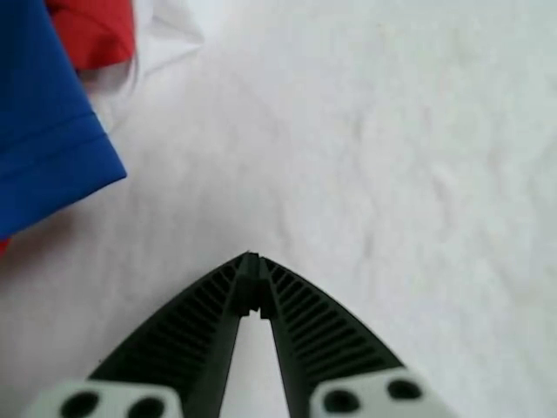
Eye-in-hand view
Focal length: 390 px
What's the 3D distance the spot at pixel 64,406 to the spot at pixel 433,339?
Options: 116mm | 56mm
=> 116mm
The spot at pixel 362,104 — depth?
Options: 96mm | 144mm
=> 144mm
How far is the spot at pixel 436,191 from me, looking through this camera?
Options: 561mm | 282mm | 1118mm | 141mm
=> 141mm
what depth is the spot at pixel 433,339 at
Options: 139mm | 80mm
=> 139mm
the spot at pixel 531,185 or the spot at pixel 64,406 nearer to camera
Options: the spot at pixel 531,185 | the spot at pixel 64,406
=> the spot at pixel 64,406
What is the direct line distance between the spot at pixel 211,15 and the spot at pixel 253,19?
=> 15mm
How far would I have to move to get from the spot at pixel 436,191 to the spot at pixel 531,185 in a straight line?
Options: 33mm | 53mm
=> 33mm
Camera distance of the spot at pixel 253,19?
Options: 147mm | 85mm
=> 147mm
